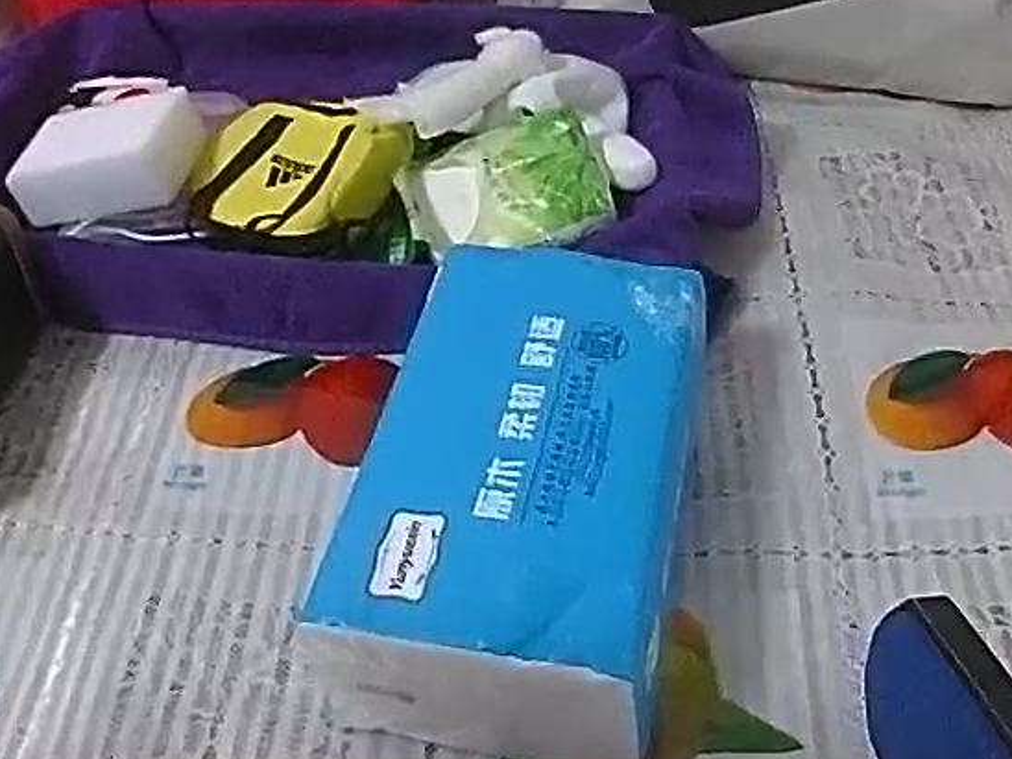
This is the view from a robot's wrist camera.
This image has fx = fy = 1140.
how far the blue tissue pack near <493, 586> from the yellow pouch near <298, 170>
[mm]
Somewhere around 242 mm.
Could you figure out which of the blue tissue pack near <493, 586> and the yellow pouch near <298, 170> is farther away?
It would be the yellow pouch.
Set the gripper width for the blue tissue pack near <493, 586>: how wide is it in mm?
I'd put it at 87 mm.
